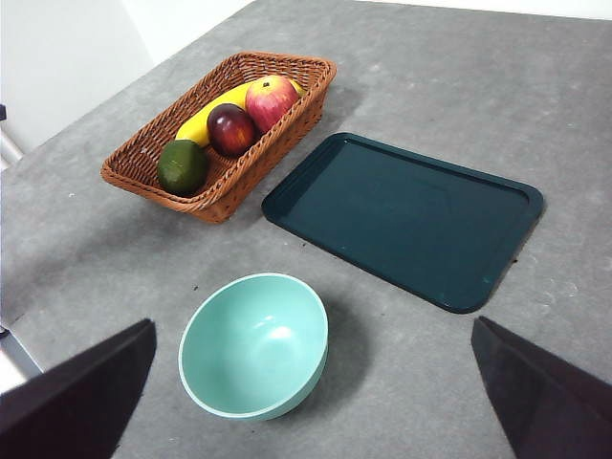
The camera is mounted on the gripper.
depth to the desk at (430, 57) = 65cm
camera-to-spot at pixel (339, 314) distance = 40cm
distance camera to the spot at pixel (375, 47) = 71cm
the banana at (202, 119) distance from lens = 57cm
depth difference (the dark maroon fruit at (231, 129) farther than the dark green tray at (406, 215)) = 8cm
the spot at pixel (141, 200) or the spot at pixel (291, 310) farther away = The spot at pixel (141, 200)
